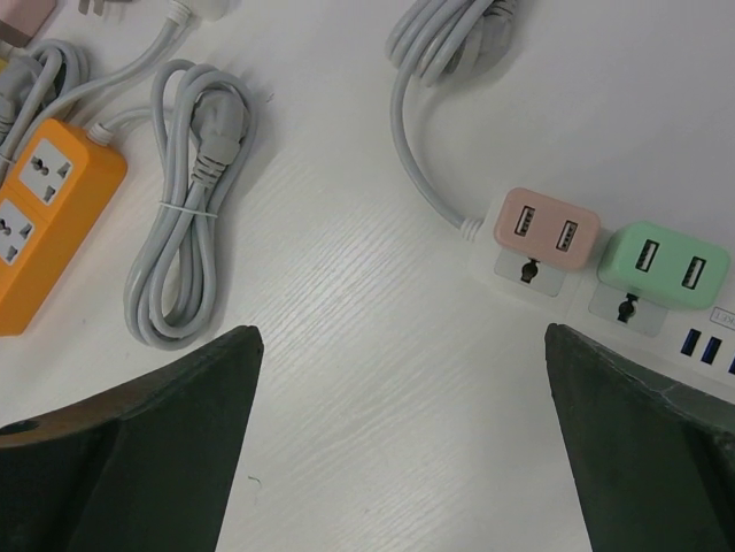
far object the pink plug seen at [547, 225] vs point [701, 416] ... the pink plug seen at [547, 225]
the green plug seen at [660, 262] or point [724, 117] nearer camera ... the green plug seen at [660, 262]
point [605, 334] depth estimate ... 23.3 cm
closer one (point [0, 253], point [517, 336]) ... point [517, 336]
